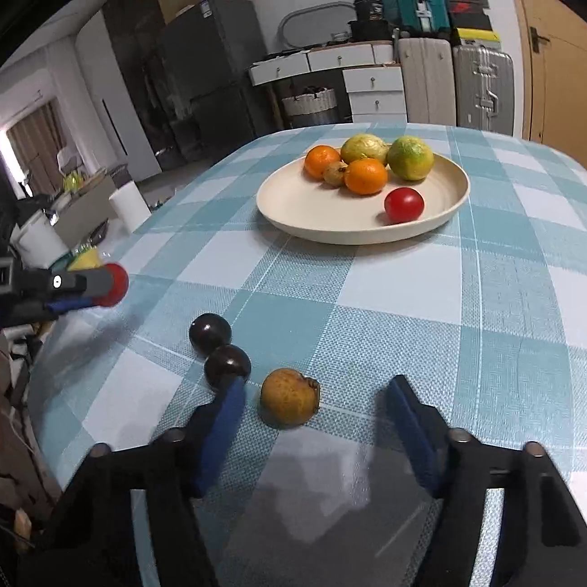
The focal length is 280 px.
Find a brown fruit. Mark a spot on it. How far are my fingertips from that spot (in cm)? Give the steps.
Where the fingertips would meet: pixel (317, 389), depth ≈ 12.9 cm
Brown fruit: pixel (290, 396), depth ≈ 11.8 cm
Ahead = object depth - fingertip depth = 11.8 - 12.9 = -1.1 cm
Right of the fingertips ≈ -1.2 cm
Down from the fingertips ≈ 0.0 cm
Distance = sqrt(ahead^2 + right^2 + down^2) = sqrt((-1.1)^2 + (-1.2)^2 + 0.0^2) = 1.6 cm
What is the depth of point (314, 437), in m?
0.125
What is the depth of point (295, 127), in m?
1.686
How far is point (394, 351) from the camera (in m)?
0.146
